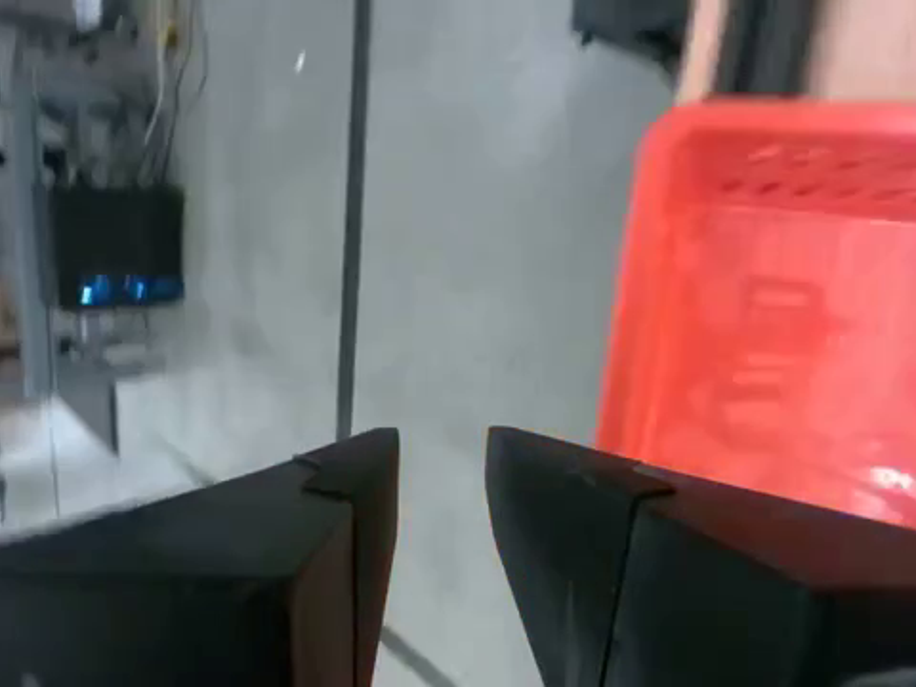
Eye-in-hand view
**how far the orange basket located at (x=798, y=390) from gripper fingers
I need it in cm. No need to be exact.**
The orange basket located at (x=798, y=390) is 15 centimetres away.

